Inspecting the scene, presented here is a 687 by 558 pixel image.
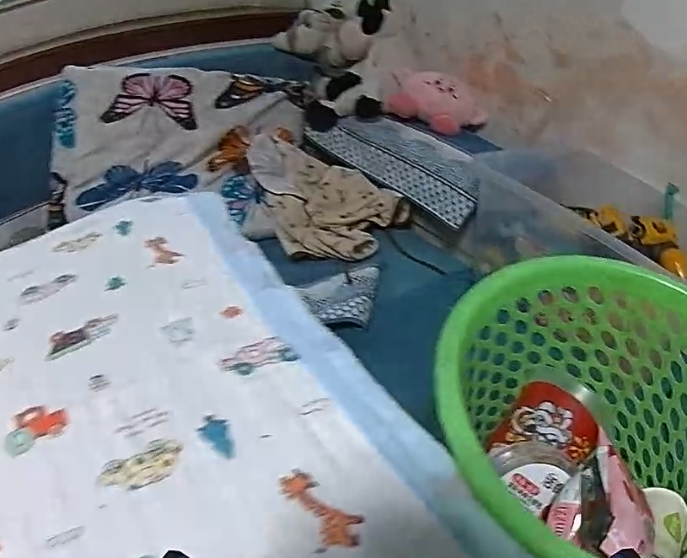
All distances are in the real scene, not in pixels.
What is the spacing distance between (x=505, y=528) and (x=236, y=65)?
1272mm

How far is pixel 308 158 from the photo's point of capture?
3.814ft

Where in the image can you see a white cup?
(664, 513)

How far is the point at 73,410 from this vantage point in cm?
28.3

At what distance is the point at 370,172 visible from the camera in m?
1.17

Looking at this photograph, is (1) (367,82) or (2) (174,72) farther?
(1) (367,82)

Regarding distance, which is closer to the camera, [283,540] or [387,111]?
[283,540]

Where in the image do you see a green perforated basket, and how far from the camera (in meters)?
(618,292), 0.374 meters

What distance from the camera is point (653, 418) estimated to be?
39.2cm

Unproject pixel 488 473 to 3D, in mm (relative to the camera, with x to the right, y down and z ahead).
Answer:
(69, 92, 229)

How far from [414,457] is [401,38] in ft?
3.84

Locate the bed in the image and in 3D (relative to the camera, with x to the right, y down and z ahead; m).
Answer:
[61, 427], at (-0.171, 0.078, 0.271)

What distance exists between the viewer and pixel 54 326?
13.83 inches

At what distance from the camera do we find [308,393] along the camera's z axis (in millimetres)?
301

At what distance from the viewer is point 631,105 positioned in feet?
2.79

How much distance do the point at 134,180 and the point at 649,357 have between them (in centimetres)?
99.7

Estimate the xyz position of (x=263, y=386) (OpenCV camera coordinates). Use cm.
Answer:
(-4.8, 6.3, 30.4)

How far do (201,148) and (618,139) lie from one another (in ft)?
2.79

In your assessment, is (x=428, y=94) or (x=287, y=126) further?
(x=287, y=126)

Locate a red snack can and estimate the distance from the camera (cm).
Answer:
[546,419], 34.7 cm

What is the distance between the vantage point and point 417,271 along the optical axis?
0.99 meters
